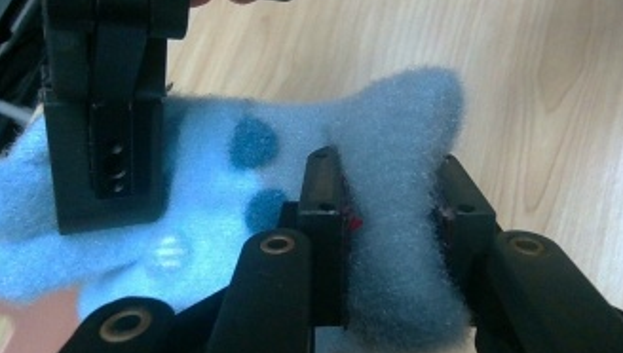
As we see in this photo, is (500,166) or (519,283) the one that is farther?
(500,166)

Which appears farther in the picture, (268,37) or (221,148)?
(268,37)

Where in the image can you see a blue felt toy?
(384, 158)

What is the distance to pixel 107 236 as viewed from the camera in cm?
11.8

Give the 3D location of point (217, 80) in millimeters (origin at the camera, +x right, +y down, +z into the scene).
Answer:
(-77, -79, 344)

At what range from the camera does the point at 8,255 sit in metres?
0.11

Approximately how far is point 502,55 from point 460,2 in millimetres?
52

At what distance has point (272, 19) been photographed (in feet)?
1.11

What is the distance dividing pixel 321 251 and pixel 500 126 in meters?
0.19

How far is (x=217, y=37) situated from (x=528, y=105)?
259 mm

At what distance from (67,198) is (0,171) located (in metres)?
0.02

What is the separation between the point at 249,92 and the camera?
324mm

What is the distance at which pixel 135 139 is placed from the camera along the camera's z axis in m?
0.10

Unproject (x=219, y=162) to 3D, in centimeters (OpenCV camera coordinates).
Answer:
(-2.5, -0.4, 11.5)

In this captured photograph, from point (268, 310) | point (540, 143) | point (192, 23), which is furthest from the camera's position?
point (192, 23)

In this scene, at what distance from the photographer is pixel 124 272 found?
124 millimetres

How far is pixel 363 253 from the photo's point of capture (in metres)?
0.08

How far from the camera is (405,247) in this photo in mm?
74
